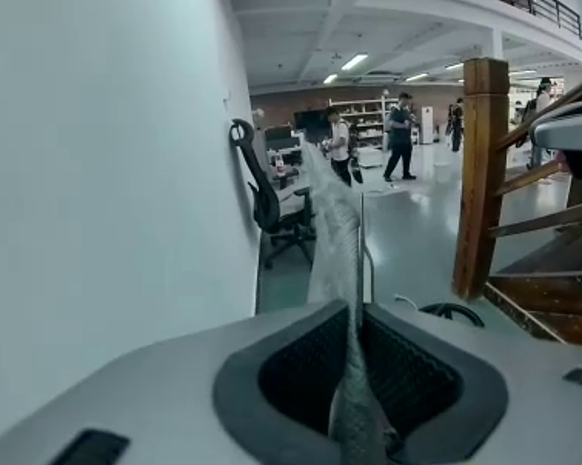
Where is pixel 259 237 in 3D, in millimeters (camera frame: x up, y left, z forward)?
(-52, 292, 2216)

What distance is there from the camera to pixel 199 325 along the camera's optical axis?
712 millimetres

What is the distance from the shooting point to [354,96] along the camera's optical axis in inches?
172.30

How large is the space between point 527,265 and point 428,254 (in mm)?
775

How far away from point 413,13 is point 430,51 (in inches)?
68.21

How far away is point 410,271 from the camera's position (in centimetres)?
152.4

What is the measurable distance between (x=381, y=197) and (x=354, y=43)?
2.84 meters

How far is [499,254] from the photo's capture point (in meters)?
1.30

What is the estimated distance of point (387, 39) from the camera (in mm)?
2889

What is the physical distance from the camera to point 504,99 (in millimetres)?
593

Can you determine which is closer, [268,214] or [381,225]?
[268,214]

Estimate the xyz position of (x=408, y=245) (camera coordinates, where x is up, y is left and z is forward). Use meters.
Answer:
(-0.138, -0.984, 1.809)

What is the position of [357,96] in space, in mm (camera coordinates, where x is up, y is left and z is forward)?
(2989, -1368, 4367)

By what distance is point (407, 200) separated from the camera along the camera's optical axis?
8.693 feet

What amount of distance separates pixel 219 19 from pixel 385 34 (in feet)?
10.01

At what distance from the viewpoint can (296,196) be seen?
1.72 metres

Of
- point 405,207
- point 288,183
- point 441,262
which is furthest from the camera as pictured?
point 405,207

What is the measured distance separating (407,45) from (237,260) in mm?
4315

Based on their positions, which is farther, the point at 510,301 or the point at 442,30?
the point at 442,30

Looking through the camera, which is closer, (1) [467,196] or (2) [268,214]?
(1) [467,196]

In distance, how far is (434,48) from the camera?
9.184 feet

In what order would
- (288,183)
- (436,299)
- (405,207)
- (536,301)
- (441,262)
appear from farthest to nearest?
(405,207) → (288,183) → (441,262) → (436,299) → (536,301)

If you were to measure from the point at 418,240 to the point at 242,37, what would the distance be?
11.900 ft
